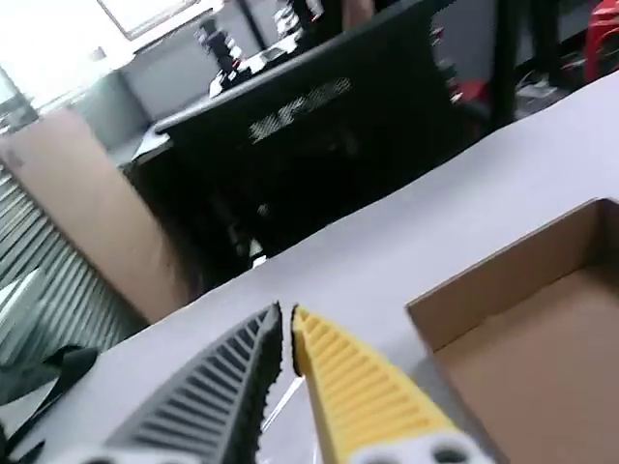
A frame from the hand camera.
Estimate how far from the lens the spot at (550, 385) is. 27.3 cm.
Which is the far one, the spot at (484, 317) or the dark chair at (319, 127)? The dark chair at (319, 127).
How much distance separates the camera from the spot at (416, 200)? 50.6 cm.
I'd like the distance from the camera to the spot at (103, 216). 108.0 cm.
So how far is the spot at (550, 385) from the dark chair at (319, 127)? 41.3 cm.
